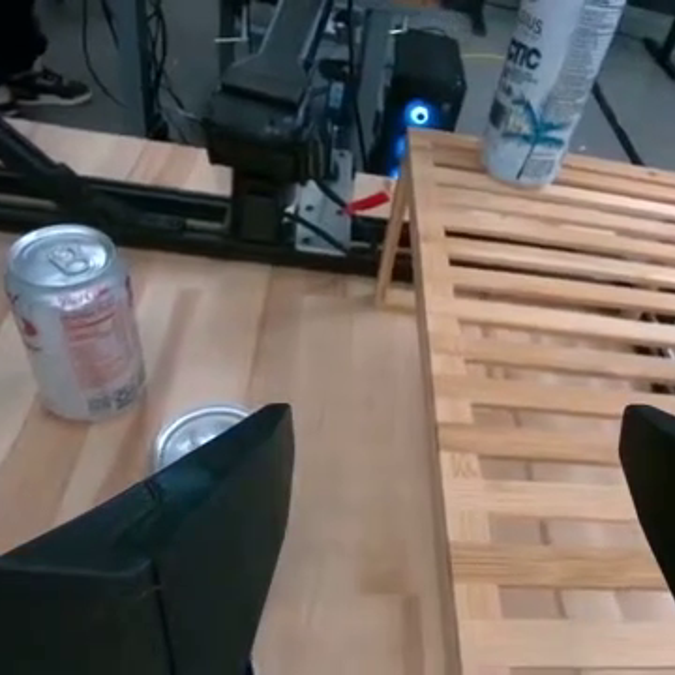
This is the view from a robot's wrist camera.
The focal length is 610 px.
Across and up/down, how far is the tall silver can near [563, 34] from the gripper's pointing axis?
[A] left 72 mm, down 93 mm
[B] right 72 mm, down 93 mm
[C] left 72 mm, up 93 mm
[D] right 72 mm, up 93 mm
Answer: D
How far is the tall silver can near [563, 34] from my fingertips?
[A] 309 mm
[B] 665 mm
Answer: A
